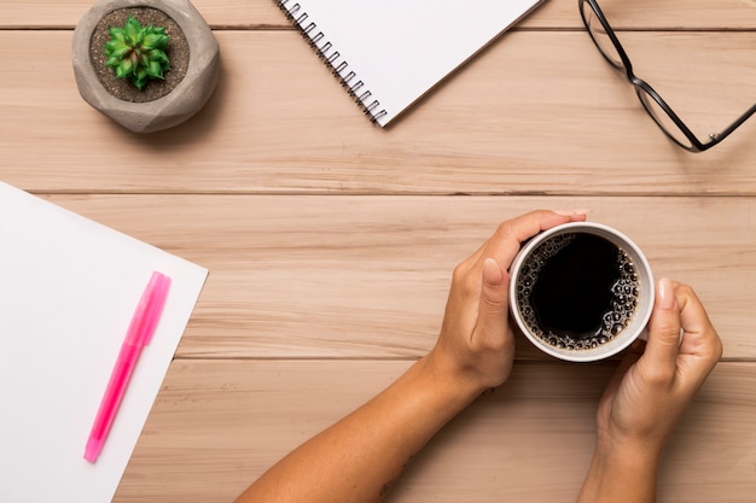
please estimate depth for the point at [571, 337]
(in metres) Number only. 0.718
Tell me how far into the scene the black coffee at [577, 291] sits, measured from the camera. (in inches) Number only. 28.4
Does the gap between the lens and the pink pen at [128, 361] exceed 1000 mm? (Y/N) N
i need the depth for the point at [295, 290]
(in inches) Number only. 31.7
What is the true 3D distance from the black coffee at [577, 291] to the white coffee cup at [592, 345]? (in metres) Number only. 0.035
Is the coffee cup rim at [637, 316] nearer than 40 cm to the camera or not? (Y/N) N
